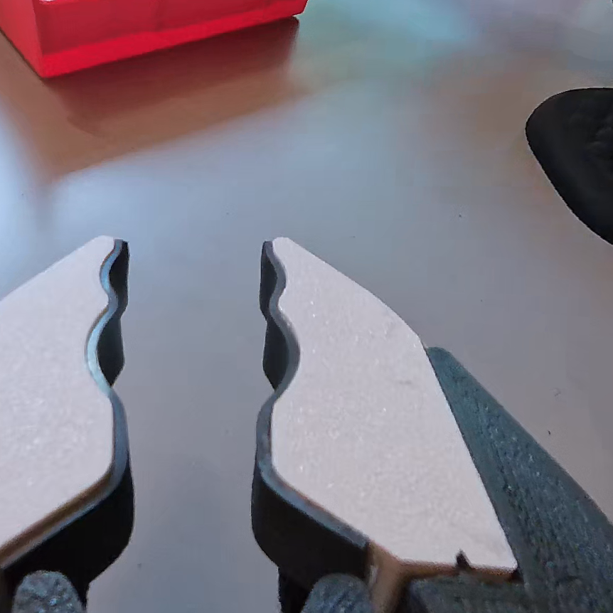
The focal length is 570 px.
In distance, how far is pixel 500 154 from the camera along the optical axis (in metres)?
0.343

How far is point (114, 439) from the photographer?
0.074 metres

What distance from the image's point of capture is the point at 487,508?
75mm

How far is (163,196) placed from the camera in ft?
0.837

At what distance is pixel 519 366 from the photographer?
25.7 cm
